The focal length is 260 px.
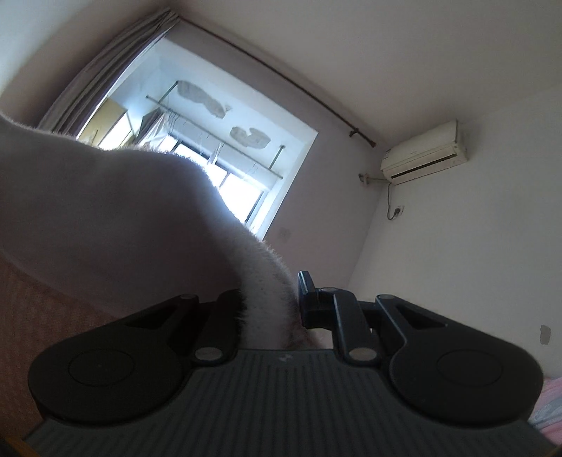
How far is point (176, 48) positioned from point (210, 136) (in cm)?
152.5

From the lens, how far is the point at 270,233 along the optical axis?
1843 mm

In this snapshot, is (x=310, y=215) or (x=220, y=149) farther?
(x=220, y=149)

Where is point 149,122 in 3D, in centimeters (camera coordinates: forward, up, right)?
(253.7, 116.4, -156.7)

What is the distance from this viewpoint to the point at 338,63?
1.626 m

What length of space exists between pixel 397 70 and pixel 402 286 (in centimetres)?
140.8

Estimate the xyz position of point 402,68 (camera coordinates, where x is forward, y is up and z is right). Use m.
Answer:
(1.377, 1.028, 0.758)

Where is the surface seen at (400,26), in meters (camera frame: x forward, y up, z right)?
(1.102, 1.166, 0.670)

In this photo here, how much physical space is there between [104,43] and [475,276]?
2.956 metres

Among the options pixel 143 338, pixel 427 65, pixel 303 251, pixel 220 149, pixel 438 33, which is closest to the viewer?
pixel 143 338

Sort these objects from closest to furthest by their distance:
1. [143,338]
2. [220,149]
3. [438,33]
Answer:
[143,338], [438,33], [220,149]

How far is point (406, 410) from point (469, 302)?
1.310m

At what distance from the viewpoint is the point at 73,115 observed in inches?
51.29

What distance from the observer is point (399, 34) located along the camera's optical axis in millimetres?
1159

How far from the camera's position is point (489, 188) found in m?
1.144

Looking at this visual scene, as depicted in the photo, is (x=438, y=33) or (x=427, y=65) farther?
(x=427, y=65)

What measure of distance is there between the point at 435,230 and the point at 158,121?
2875 millimetres

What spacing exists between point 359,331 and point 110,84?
219.7 centimetres

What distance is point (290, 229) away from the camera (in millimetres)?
1899

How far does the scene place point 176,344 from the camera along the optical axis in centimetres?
6.7

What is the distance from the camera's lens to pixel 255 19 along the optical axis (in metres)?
1.521

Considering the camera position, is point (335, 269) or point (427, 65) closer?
point (427, 65)

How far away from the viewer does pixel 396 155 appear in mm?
1967
